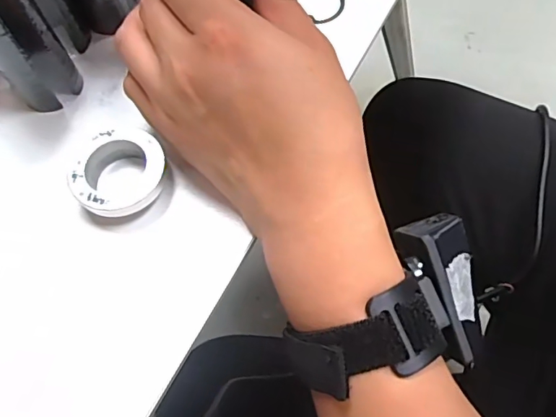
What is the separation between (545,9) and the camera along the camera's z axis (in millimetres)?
1228

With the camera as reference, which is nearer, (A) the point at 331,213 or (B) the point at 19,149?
(A) the point at 331,213

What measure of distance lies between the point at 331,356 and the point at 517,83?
115.3 centimetres

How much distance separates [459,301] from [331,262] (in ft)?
0.260

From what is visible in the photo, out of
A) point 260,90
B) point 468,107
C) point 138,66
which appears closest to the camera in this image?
point 260,90

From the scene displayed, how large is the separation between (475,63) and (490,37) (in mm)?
82

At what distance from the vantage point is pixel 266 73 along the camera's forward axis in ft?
0.680

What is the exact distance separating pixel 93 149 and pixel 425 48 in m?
1.129

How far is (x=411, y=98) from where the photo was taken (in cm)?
55.4

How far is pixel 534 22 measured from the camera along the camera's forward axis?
4.000ft

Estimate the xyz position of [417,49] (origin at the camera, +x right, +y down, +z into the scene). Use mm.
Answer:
(342, -390, 1231)

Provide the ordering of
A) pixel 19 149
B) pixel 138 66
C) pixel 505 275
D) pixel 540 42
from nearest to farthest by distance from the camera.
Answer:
pixel 138 66, pixel 19 149, pixel 505 275, pixel 540 42

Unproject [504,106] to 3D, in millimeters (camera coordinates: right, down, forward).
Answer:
(236, -106, 523)

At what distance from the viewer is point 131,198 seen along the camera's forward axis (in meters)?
0.249

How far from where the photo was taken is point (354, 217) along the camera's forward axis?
0.695 feet

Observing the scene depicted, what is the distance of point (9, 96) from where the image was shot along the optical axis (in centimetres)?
29.5

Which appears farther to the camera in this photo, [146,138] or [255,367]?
[255,367]

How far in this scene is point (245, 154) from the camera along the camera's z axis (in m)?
0.222

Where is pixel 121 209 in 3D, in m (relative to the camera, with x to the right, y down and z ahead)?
(-0.077, 0.001, 0.248)

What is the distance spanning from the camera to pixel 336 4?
321 mm

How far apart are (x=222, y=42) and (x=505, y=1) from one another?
129.2 centimetres

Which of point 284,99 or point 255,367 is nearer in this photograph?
point 284,99

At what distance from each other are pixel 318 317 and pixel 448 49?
116.8cm
